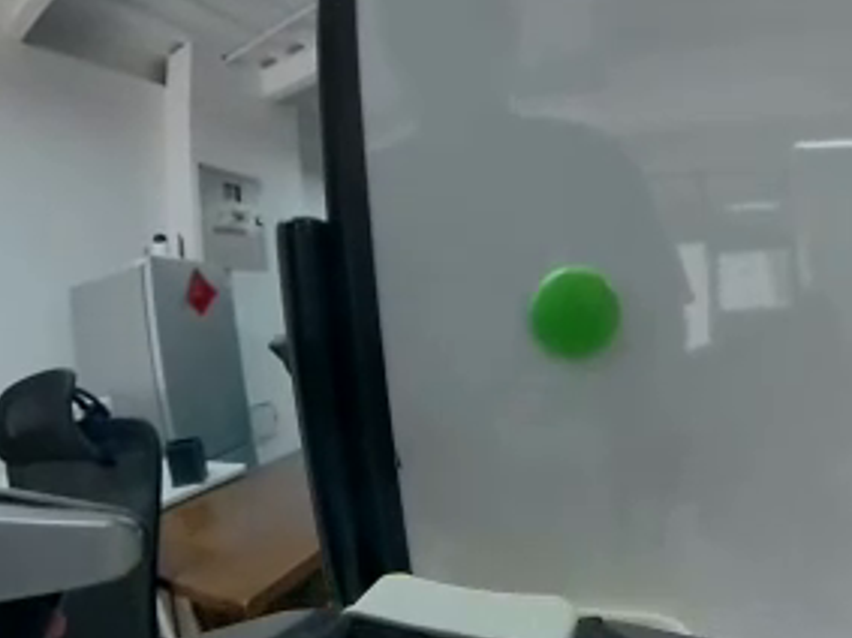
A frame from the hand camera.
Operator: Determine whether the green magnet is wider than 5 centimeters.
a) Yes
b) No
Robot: b
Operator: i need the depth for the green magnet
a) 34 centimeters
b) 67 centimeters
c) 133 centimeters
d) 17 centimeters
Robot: d
